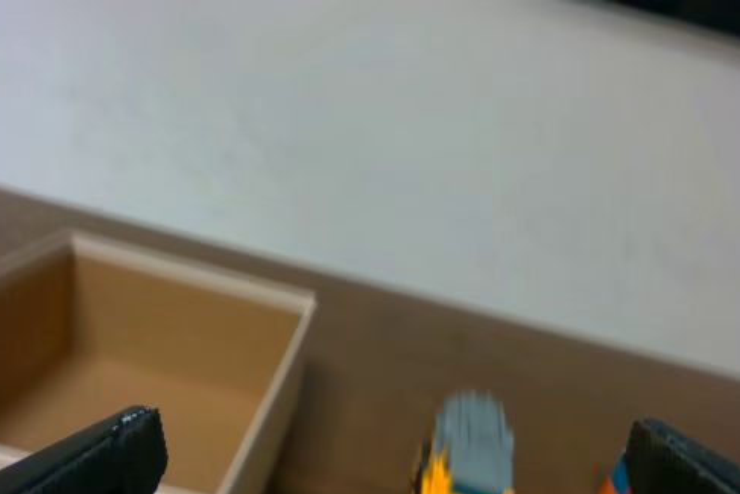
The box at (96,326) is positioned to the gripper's left.
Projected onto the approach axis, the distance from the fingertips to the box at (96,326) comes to 25.1 cm.
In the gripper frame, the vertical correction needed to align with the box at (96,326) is 12.3 cm down.
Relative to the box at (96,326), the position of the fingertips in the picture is lower.
